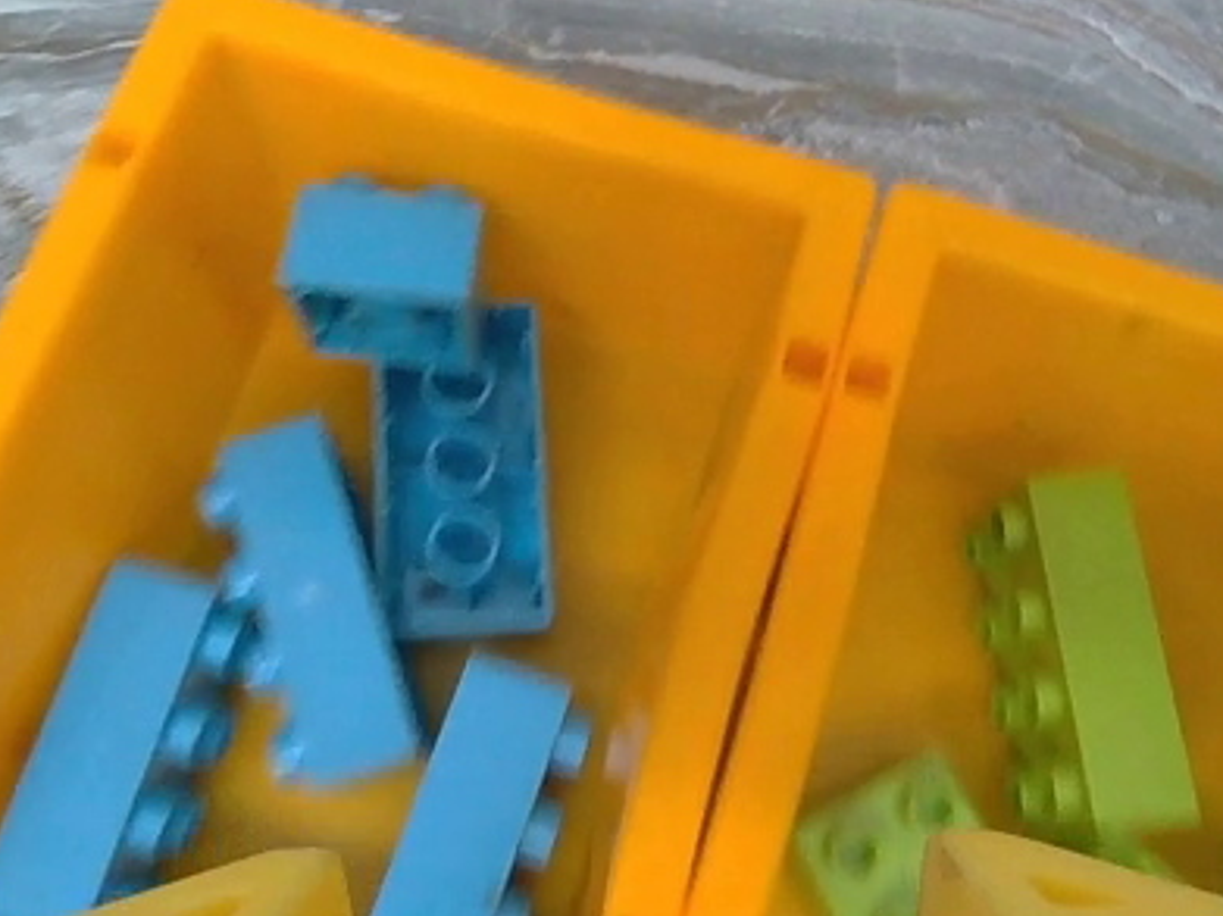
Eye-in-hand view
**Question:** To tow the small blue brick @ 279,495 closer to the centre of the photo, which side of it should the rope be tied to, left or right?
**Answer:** right

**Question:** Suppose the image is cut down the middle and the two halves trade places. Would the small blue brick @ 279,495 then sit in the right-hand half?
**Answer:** yes

